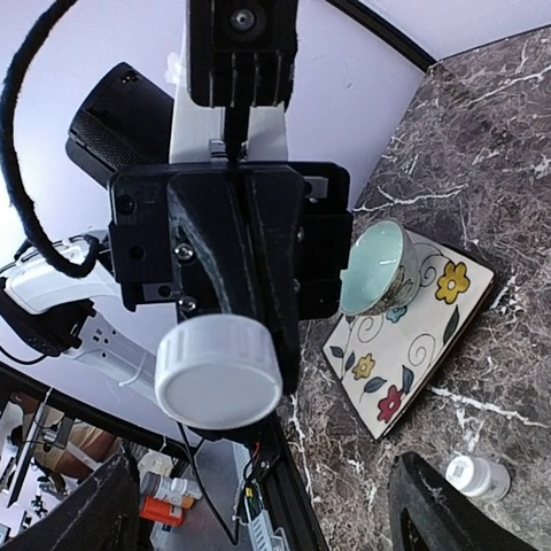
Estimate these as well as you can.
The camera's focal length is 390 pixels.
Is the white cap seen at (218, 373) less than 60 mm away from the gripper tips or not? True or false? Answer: true
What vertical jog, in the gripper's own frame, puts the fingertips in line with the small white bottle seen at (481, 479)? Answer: 130 mm down
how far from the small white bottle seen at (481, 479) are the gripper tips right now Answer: 211 mm
